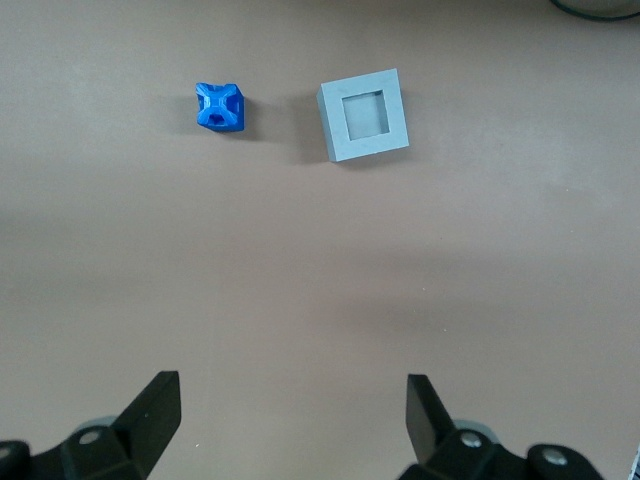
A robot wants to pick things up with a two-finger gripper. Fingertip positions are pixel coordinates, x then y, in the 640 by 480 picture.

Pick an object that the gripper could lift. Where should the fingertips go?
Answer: [[192, 107], [248, 107]]

